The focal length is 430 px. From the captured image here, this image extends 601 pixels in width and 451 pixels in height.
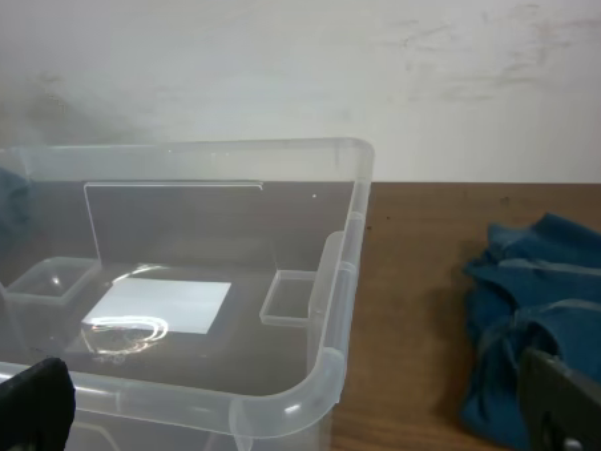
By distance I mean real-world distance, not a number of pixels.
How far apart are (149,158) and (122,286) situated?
134 mm

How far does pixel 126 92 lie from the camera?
637mm

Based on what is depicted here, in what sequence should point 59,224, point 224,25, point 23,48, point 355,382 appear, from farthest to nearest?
point 23,48
point 224,25
point 59,224
point 355,382

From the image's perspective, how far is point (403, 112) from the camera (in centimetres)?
57.4

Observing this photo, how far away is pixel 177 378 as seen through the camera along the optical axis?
0.322 meters

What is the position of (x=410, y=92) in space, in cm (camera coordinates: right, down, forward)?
(14.0, -17.1, 56.1)

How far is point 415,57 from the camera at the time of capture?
0.539 metres

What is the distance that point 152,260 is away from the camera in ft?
1.517

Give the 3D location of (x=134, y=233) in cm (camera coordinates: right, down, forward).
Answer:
(-17.7, 0.9, 45.0)

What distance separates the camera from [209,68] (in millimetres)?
595

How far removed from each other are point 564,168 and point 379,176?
232mm

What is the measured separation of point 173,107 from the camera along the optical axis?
633 millimetres

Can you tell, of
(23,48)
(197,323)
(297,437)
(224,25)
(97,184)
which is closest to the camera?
(297,437)

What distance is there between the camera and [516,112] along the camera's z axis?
0.547 m

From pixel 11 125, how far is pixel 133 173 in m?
0.458

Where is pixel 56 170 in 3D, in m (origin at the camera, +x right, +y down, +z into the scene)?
(-0.254, -0.057, 0.432)

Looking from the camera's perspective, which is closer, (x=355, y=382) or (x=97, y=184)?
(x=355, y=382)

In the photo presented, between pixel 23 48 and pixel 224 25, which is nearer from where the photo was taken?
pixel 224 25

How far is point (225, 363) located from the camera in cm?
33.1

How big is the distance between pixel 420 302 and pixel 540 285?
103 mm

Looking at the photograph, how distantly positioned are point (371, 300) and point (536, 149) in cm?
33.5

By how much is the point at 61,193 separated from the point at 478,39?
0.504m

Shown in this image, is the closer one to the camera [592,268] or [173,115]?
[592,268]
